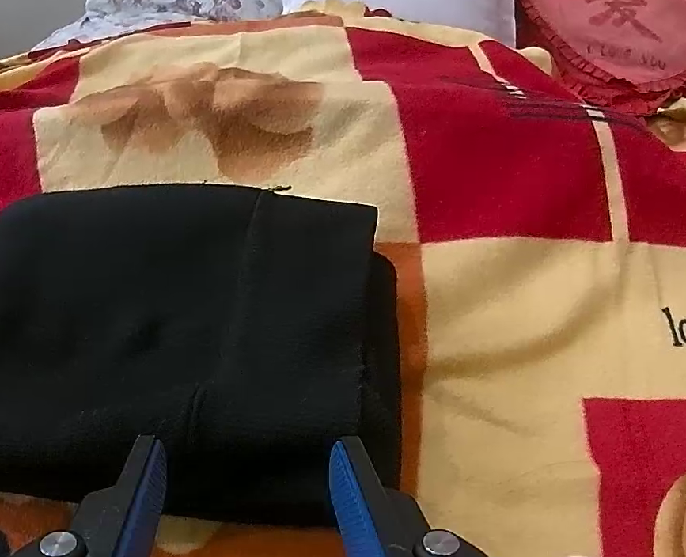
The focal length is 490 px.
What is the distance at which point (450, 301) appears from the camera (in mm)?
233

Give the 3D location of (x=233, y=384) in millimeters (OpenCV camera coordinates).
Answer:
(-37, 36, 159)

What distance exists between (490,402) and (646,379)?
0.316 ft

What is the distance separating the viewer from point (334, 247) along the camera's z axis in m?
0.204

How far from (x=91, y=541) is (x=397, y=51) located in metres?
0.452

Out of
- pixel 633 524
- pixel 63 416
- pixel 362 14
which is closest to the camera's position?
pixel 63 416

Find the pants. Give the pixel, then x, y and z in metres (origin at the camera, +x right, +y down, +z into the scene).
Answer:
(149, 321), at (-0.075, 0.016, 0.180)

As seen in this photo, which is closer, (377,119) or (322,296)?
(322,296)

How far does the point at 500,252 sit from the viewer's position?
0.248 metres

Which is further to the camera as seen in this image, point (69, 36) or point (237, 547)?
point (69, 36)

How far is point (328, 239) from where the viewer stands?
0.206 meters

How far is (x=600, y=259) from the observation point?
25.4 cm

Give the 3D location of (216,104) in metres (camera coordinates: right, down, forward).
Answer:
(-0.075, -0.110, 0.286)

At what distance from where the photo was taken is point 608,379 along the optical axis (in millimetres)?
218

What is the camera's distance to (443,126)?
27.5 centimetres

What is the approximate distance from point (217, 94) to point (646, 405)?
0.989 feet

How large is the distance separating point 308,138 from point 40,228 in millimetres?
159

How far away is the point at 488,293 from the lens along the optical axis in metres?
0.236
